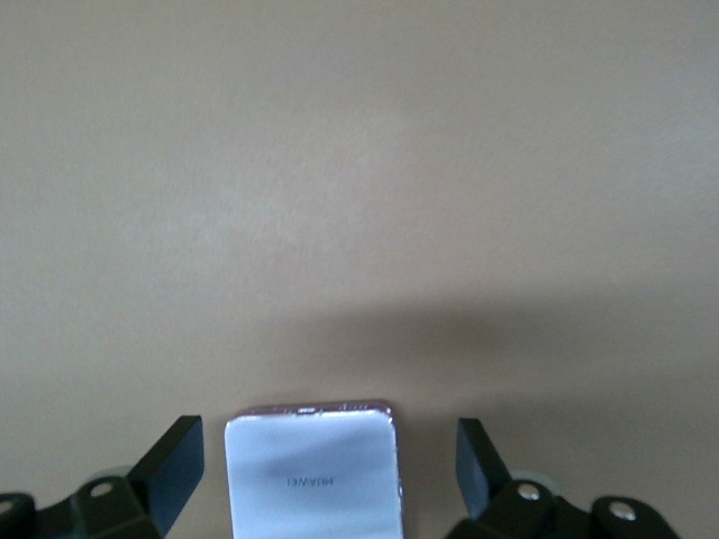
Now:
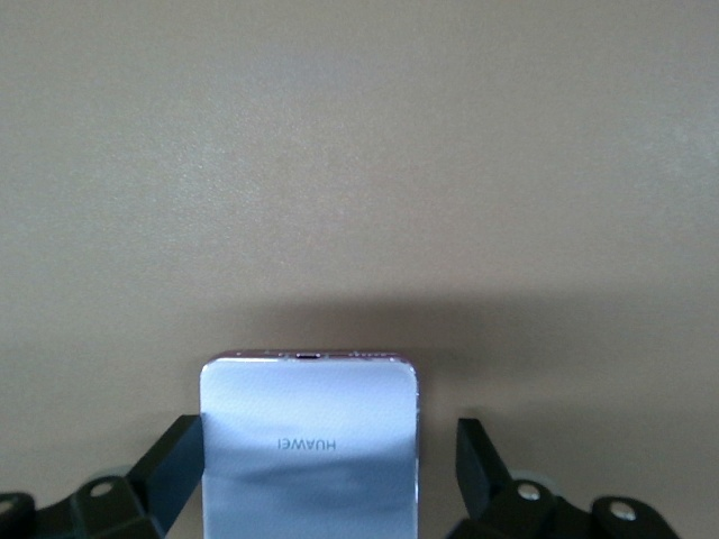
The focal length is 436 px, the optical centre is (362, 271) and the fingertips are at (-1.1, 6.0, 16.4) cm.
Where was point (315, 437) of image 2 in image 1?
[316, 476]
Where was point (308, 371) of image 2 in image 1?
[306, 424]
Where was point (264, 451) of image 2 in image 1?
[277, 488]
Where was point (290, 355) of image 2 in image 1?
[293, 410]
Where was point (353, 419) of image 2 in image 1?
[344, 461]
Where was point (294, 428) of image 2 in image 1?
[299, 469]
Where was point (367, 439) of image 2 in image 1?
[357, 476]
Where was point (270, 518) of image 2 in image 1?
out of view
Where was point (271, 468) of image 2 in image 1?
[283, 501]
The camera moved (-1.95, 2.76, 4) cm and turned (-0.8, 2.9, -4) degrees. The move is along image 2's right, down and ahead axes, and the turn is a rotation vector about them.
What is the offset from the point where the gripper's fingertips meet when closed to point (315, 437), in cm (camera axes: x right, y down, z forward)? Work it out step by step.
In image 1: (316, 476)
Lens distortion: small
Corrected for the turn = (316, 476) rotated by (0.8, -2.9, 4) degrees = (280, 466)
Parallax in x = 280 − 315 = -35 px
Pixels from centre = 280 − 362 = -82 px
Depth = (focal length × move right − pixels from centre × move ahead) / parallax = (436 × (-1.95) − (-82) × 4) / (-35) = (-850.2 − (-328)) / (-35) = -522.2 / (-35) = 14.9 cm
Right of the camera = (x − centre x) × depth / focal length = (315 − 362) × 14.9 / 436 = -1.6 cm
Down from the camera = (y − centre y) × depth / focal length = (437 − 271) × 14.9 / 436 = 5.7 cm
From the fingertips = (right, down, depth) − fingertips = (-1.6, 5.7, 14.9) − (-1.1, 6.0, 16.4) = (-0.5, -0.3, -1.5) cm
Between the fingers? yes
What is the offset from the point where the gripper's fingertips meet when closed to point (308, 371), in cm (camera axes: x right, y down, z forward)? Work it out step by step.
In image 1: (306, 424)
Lens distortion: small
Corrected for the turn = (306, 424) rotated by (0.8, -2.9, 4) degrees = (273, 413)
Parallax in y = 413 − 371 = 42 px
Pixels from centre = 413 − 271 = 142 px
Depth = (focal length × move down − pixels from centre × move ahead) / parallax = (436 × 2.76 − 142 × 4) / 42 = (1203.36 − 568) / 42 = 635.36 / 42 = 15.1 cm
Right of the camera = (x − centre x) × depth / focal length = (308 − 362) × 15.1 / 436 = -1.9 cm
Down from the camera = (y − centre y) × depth / focal length = (371 − 271) × 15.1 / 436 = 3.5 cm
From the fingertips = (right, down, depth) − fingertips = (-1.9, 3.5, 15.1) − (-1.1, 6.0, 16.4) = (-0.8, -2.5, -1.3) cm
Between the fingers? no
